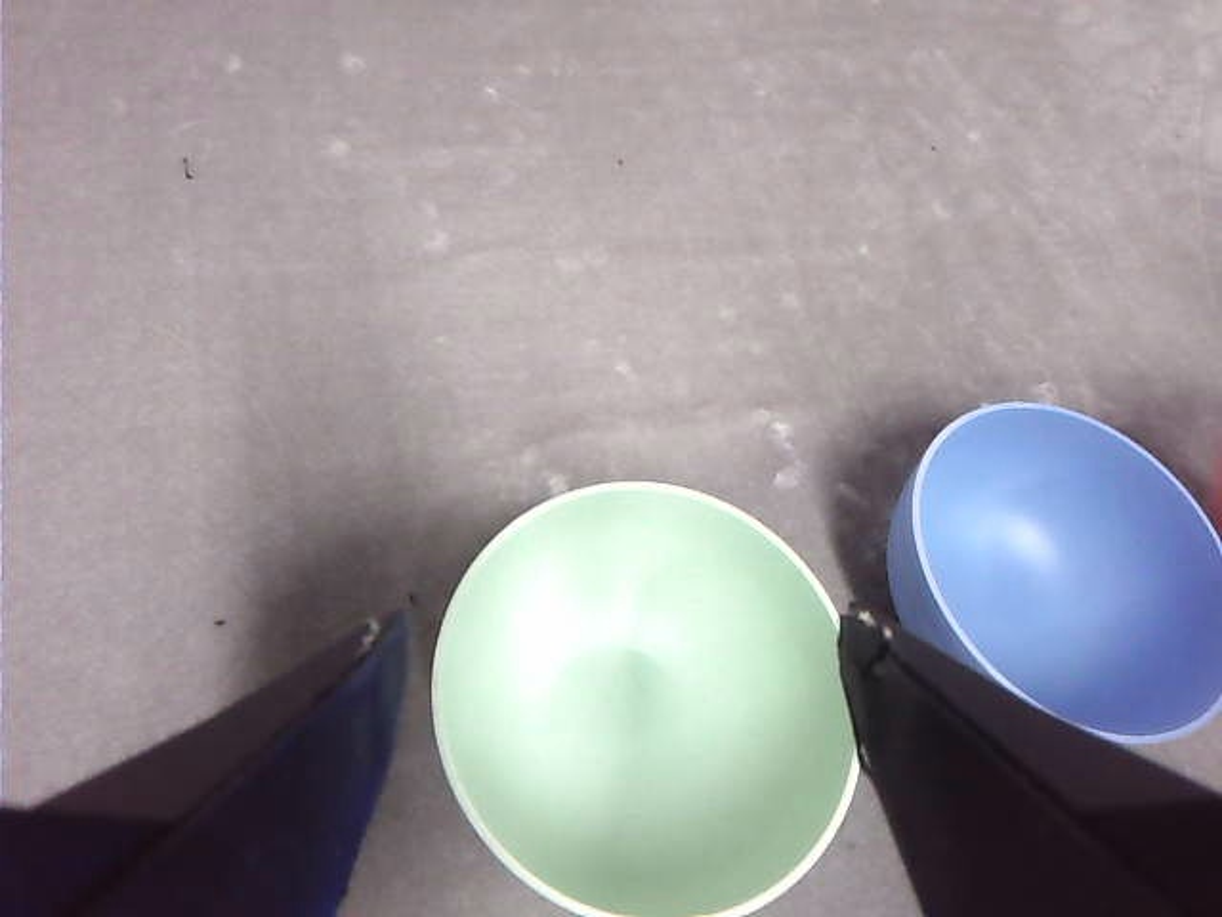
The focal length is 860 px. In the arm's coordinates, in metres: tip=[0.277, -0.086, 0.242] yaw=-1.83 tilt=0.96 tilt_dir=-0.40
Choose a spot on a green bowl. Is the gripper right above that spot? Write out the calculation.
Green bowl: at (640, 698)
Going straight down, the gripper lands at: (521, 841)
Error right in the image: about 0.050 m
Error up in the image: about 0.065 m
Image right, in the arm's axes = (cos(yaw), sin(yaw)) = (cos(-1.83), sin(-1.83)) = (-0.256, -0.967)
Image up, in the arm's axes = (-sin(yaw), cos(yaw)) = (0.967, -0.256)
Move = error right * image right + error up * image up = 0.050 * (-0.256, -0.967) + 0.065 * (0.967, -0.256) = (0.050, -0.065) m
New position = tip + move = (0.277, -0.086) + (0.050, -0.065) = (0.327, -0.151) m
Length of the move = sqrt(0.050^2 + (-0.065)^2) = 0.082 m
Lined up (within 0.02 m)? 0.082 >= 0.02, so no
